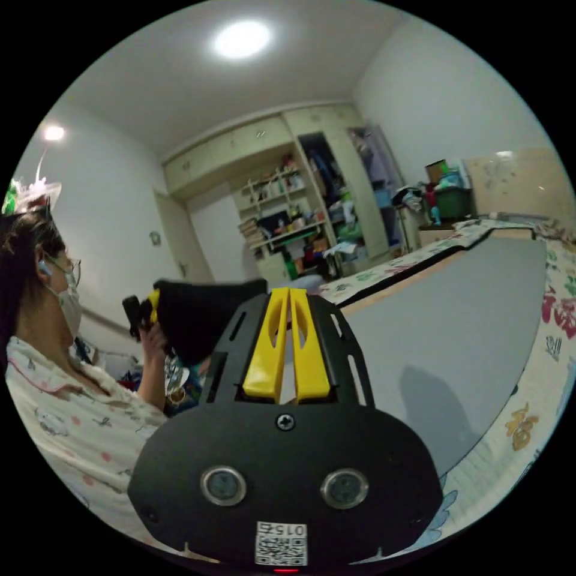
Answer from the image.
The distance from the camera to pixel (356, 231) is 3.45 meters.
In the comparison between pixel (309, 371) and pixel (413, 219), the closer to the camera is pixel (309, 371).
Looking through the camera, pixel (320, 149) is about 3.04 meters away.
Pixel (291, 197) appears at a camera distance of 3.77 meters.
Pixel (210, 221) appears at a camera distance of 3.85 meters.
